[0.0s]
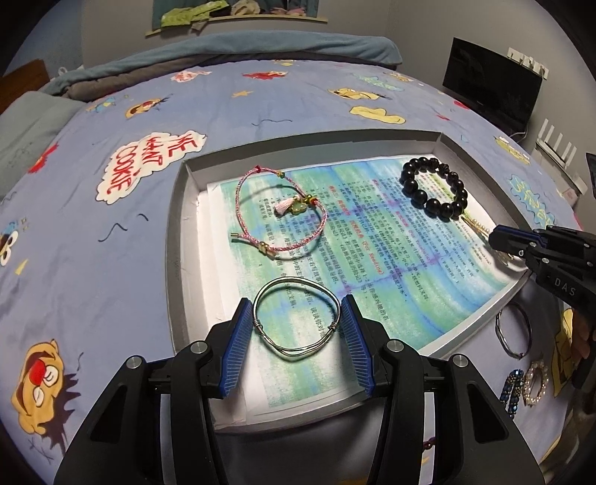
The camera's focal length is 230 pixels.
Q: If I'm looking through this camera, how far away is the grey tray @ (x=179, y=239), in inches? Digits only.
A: 5.2
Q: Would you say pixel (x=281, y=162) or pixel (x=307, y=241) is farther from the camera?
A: pixel (x=281, y=162)
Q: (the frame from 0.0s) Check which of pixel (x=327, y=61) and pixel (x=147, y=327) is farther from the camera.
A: pixel (x=327, y=61)
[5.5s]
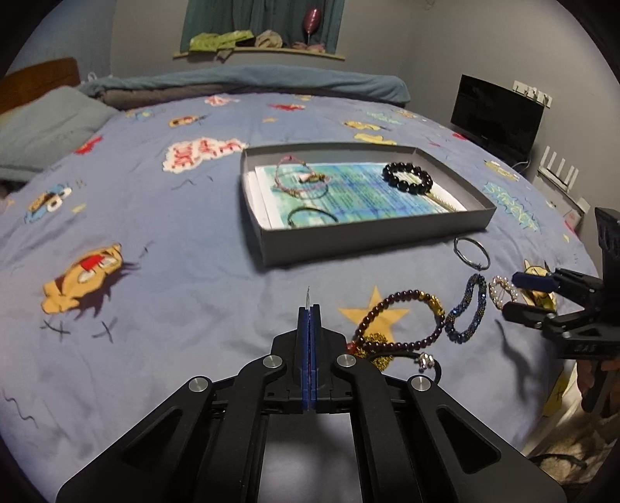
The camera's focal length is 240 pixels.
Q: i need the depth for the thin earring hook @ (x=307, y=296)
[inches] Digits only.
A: 6.5
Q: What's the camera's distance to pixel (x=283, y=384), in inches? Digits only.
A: 2.9
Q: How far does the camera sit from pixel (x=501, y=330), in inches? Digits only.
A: 6.1
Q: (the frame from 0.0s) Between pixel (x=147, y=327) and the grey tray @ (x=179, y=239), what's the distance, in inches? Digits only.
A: 2.4
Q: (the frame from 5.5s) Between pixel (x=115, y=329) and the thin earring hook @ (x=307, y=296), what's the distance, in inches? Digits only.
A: 5.6
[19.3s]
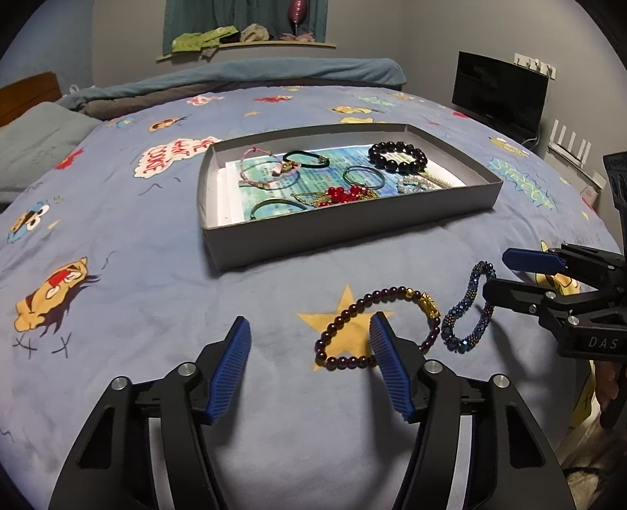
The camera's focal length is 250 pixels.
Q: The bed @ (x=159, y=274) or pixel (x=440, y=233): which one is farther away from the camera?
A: pixel (x=440, y=233)
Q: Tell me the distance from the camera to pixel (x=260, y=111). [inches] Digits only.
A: 20.8
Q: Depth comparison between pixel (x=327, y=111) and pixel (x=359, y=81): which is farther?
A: pixel (x=359, y=81)
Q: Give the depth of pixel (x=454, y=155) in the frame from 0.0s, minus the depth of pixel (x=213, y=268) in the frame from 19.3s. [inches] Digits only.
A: 2.1
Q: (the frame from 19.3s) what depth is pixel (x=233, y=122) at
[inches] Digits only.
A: 17.8
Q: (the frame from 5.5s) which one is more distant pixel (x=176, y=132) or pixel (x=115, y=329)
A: pixel (x=176, y=132)
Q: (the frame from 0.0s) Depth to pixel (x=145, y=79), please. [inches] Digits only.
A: 22.8
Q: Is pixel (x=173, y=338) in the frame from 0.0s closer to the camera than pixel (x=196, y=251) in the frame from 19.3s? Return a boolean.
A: True
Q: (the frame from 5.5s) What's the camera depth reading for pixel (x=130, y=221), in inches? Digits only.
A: 8.2
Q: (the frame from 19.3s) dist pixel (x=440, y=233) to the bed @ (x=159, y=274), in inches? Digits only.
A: 8.8
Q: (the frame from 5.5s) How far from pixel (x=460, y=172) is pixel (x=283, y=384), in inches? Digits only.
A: 20.2
